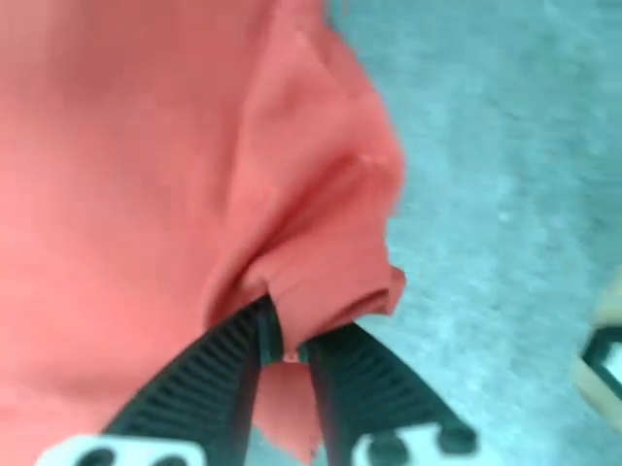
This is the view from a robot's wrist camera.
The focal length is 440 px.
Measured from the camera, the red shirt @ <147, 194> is 142 mm away.
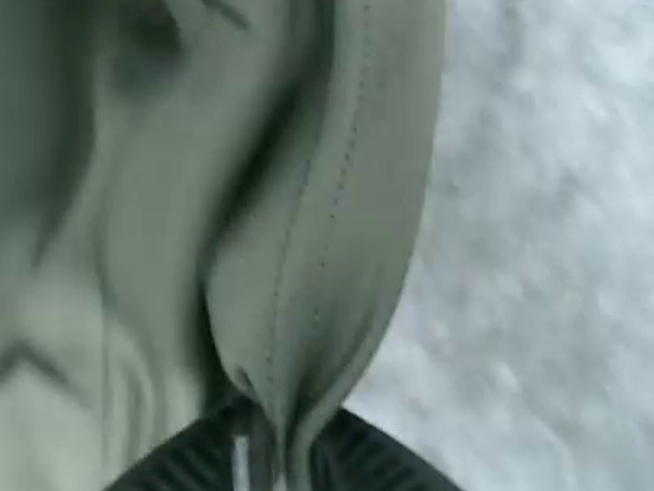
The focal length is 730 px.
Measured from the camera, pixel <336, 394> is 129 mm away.
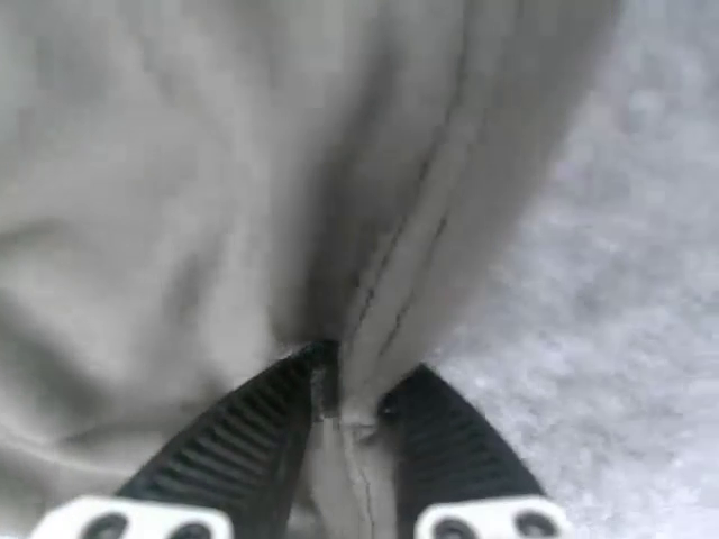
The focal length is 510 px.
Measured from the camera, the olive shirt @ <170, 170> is 111 mm away.
